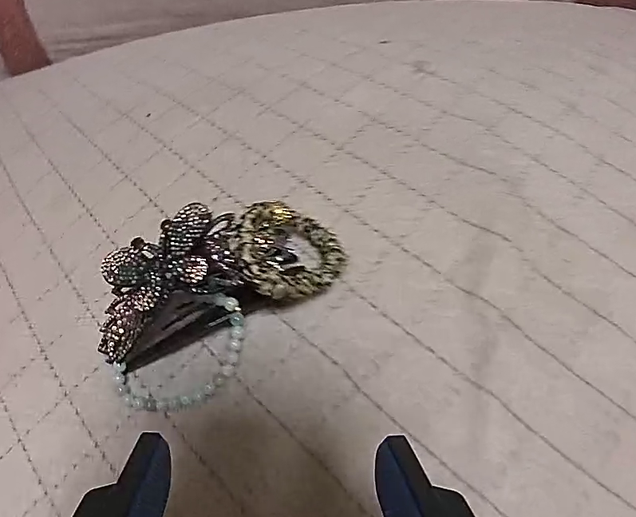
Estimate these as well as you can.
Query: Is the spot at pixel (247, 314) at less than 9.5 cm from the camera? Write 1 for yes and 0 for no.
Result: 0
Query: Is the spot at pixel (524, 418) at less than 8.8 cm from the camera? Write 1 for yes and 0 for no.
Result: 0
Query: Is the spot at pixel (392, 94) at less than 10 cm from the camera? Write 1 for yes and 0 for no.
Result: 0
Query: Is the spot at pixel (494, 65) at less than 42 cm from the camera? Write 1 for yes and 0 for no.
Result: 1
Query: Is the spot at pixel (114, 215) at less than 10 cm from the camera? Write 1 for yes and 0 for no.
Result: 0
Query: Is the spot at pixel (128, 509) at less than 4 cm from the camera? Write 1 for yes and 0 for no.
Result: 0
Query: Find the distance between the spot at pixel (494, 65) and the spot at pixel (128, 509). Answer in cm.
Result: roughly 36.5 cm
